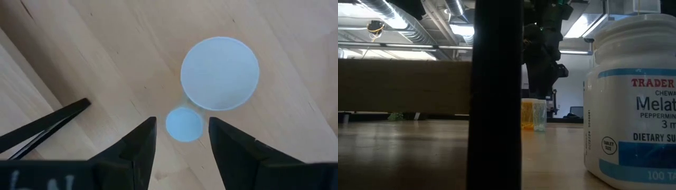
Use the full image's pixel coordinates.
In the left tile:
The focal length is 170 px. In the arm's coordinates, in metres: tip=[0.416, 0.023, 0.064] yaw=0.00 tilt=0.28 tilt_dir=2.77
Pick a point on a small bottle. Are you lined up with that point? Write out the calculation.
Small bottle: pixel (183, 125)
Spot straight below the gripper: (186, 117)
Offset right in the image ≈ -0.001 m
Offset up in the image ≈ -0.006 m
Image right, in the arm's axes = (cos(yaw), sin(yaw)) = (cos(0.00), sin(0.00)) = (1.000, 0.000)
Image up, in the arm's axes = (-sin(yaw), cos(yaw)) = (0.000, 1.000)
Move = offset right × image right + offset up × image up = -0.001 × (1.000, 0.000) + (-0.006) × (0.000, 1.000) = (-0.001, -0.006) m
Goal = tip + move = (0.416, 0.023) + (-0.001, -0.006) = (0.415, 0.017) m
Distance to move = √((-0.001)² + (-0.006)²) = 0.006 m
Lined up (within 0.02 m)? 0.006 < 0.02, so yes
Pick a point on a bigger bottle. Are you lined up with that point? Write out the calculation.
Bigger bottle: pixel (220, 73)
Spot straight below the gripper: (186, 117)
Offset right in the image ≈ 0.020 m
Offset up in the image ≈ 0.032 m
Image right, in the arm's axes = (cos(yaw), sin(yaw)) = (cos(0.00), sin(0.00)) = (1.000, 0.000)
Image up, in the arm's axes = (-sin(yaw), cos(yaw)) = (0.000, 1.000)
Move = offset right × image right + offset up × image up = 0.020 × (1.000, 0.000) + 0.032 × (0.000, 1.000) = (0.020, 0.032) m
Goal = tip + move = (0.416, 0.023) + (0.020, 0.032) = (0.436, 0.055) m
Distance to move = √(0.020² + 0.032²) = 0.038 m
Lined up (within 0.02 m)? 0.038 ≥ 0.02, so no
